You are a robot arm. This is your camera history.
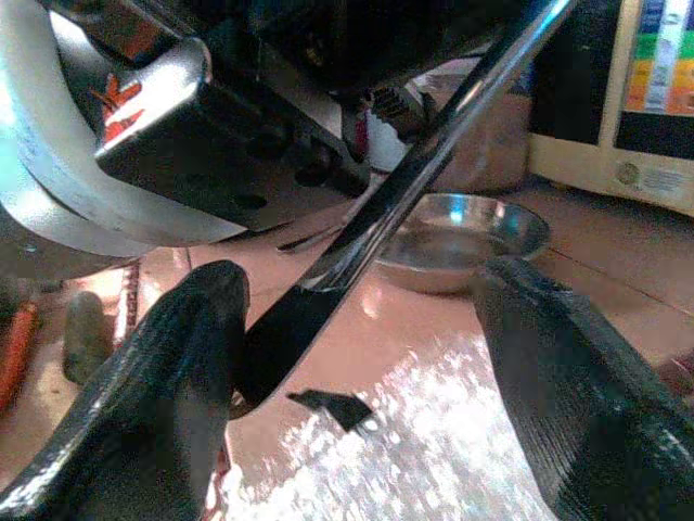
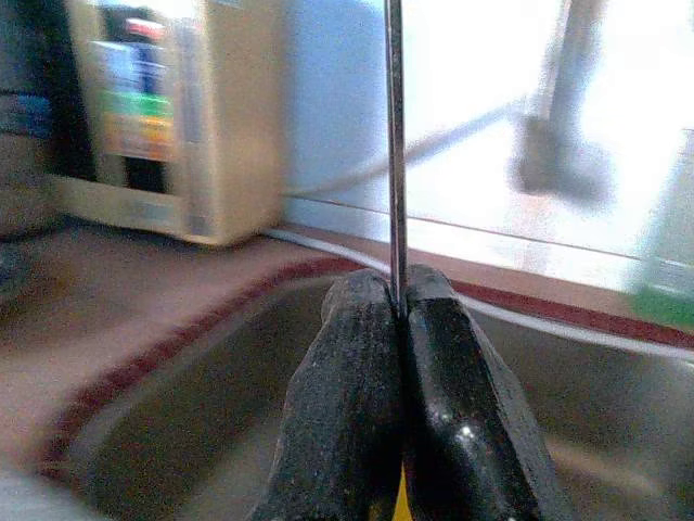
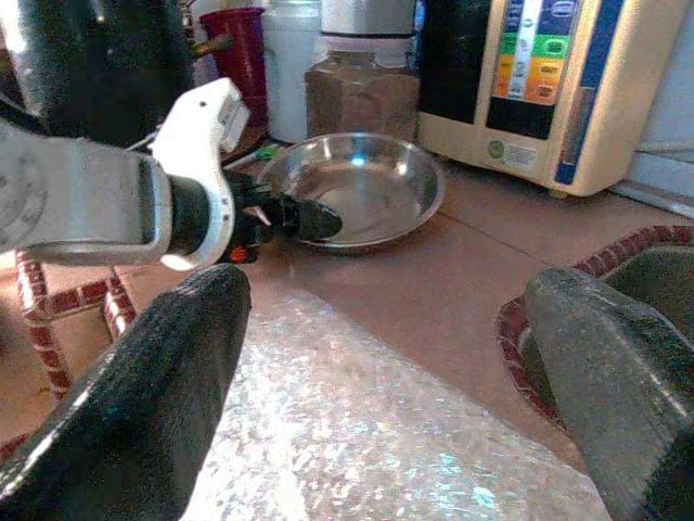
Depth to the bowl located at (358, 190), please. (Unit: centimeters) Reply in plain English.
The bowl located at (358, 190) lies at roughly 42.5 cm from the camera.
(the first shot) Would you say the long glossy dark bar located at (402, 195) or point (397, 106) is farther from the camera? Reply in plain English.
Of the two, the long glossy dark bar located at (402, 195) and point (397, 106), the farther is point (397, 106).
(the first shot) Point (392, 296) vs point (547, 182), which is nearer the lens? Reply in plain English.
Of point (392, 296) and point (547, 182), the shallower in depth is point (392, 296).
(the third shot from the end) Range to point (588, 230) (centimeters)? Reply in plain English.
The photo places point (588, 230) at a depth of 39.1 cm.
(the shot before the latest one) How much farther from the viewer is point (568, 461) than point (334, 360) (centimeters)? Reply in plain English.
The depth gap between point (334, 360) and the farther point (568, 461) is 34.0 cm.
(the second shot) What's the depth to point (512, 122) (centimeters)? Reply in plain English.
The camera depth at point (512, 122) is 43.7 cm.
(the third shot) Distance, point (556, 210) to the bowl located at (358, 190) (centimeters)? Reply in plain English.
Between point (556, 210) and the bowl located at (358, 190), the distance is 20.5 cm.
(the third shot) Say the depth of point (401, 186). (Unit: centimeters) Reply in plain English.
The distance between the lens and point (401, 186) is 41.8 cm.
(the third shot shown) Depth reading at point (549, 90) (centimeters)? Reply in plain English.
The camera sees point (549, 90) at a depth of 40.8 cm.
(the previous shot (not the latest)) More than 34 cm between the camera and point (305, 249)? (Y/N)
Y
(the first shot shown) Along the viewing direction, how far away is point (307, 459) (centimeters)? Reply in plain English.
Point (307, 459) lies at roughly 19.2 cm from the camera.
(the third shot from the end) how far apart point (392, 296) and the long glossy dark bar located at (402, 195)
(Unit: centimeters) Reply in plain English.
The vector from point (392, 296) to the long glossy dark bar located at (402, 195) has a length of 24.0 cm.
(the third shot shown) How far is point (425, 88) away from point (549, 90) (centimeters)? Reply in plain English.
The direct distance between point (425, 88) and point (549, 90) works out to 15.4 cm.
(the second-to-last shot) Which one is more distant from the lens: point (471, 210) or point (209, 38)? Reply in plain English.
Between point (471, 210) and point (209, 38), the object deeper in the scene is point (471, 210).
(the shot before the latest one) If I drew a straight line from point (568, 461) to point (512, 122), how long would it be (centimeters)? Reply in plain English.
Measured point to point, point (568, 461) and point (512, 122) are 33.2 cm apart.
